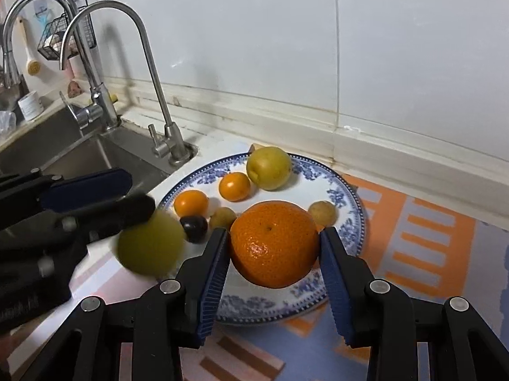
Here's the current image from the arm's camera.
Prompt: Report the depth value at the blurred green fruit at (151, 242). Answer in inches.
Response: 5 in.

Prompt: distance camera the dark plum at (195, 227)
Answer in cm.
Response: 25 cm.

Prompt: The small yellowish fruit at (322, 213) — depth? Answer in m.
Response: 0.25 m.

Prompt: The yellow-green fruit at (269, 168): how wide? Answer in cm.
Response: 5 cm.

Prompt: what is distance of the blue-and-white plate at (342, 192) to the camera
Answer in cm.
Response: 28 cm.

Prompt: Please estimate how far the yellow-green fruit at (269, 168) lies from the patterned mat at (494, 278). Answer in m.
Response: 0.26 m.

